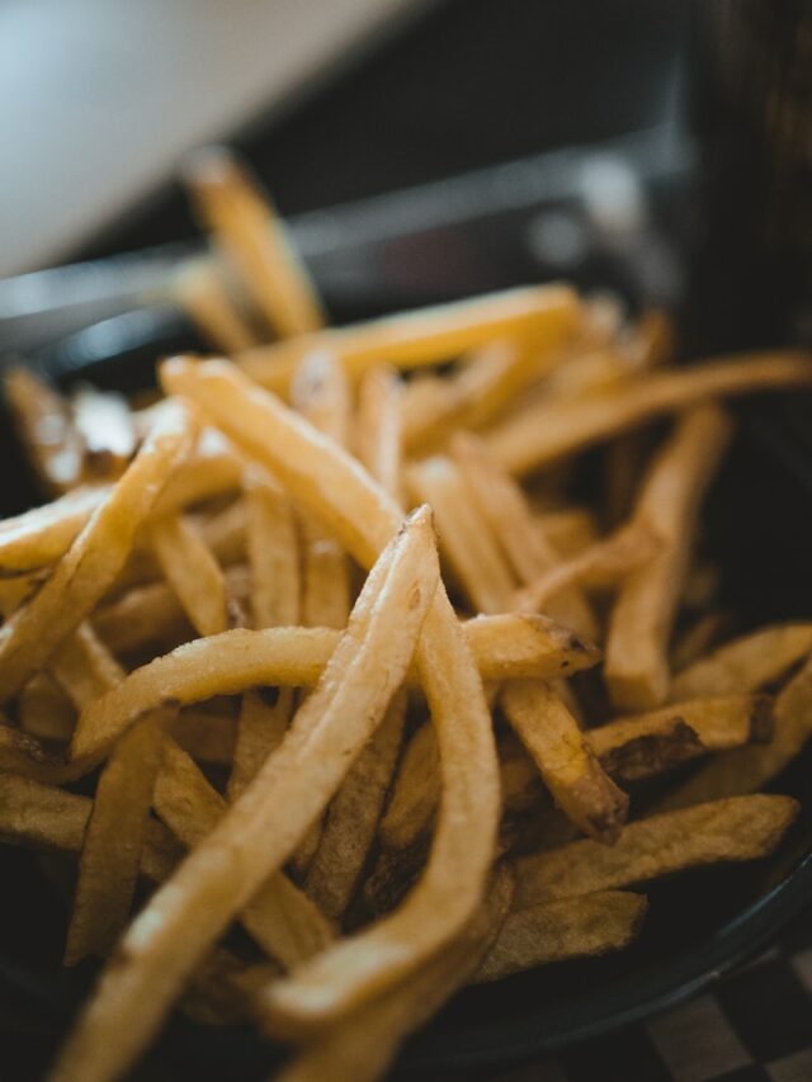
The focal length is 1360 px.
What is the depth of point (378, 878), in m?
0.20
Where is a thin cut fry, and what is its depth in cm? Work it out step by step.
Position in the image: (430, 334)
Endpoints: (240, 364), (577, 308)
Size in the image = √((577 − 240)² + (364 − 308)²) = 342 px
Real size ≈ 7.6 cm
Distance = focal length × real size / size in the image = 1360 × 7.6 / 342 = 30.2 cm
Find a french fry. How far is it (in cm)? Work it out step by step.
Position in the image: (308, 664)
Endpoints: (84, 709), (590, 645)
Size in the image = √((590 − 84)² + (709 − 645)²) = 510 px
Real size ≈ 7.7 cm
Distance = focal length × real size / size in the image = 1360 × 7.7 / 510 = 20.5 cm
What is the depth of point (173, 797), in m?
0.20
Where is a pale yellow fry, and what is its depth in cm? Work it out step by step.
Position in the image: (440, 689)
Endpoints: (232, 369), (440, 943)
Size in the image = √((440 − 232)² + (943 − 369)²) = 611 px
Real size ≈ 8.8 cm
Distance = focal length × real size / size in the image = 1360 × 8.8 / 611 = 19.6 cm
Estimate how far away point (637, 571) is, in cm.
24.7
